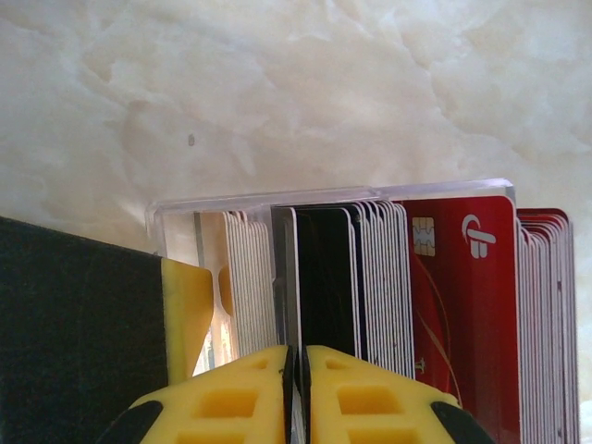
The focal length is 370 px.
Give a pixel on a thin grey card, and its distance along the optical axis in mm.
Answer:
(287, 268), 100 mm

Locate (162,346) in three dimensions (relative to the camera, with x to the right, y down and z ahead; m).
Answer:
(-0.029, 0.026, 0.079)

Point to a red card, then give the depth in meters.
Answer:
(462, 296), 0.092 meters

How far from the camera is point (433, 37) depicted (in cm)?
15.6

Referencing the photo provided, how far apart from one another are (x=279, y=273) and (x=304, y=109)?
0.082 meters

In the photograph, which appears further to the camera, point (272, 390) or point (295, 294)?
point (295, 294)

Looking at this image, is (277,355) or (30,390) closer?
(30,390)

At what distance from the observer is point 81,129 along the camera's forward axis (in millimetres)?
148

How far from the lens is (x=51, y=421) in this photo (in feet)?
0.208

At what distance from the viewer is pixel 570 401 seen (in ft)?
0.276

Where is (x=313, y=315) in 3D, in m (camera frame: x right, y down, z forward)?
(0.005, 0.024, 0.097)

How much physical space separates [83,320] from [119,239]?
0.093 metres

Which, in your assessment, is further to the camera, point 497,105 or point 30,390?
point 497,105

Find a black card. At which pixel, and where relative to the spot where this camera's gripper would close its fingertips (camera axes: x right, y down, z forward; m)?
[326, 277], offset (0.007, -0.022, 0.002)

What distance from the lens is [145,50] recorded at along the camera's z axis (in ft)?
0.486

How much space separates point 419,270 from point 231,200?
85 millimetres

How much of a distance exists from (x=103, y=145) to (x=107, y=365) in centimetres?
10.8

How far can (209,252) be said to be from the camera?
154 mm

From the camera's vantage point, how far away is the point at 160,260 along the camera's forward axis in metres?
0.079

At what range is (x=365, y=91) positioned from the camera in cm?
15.5
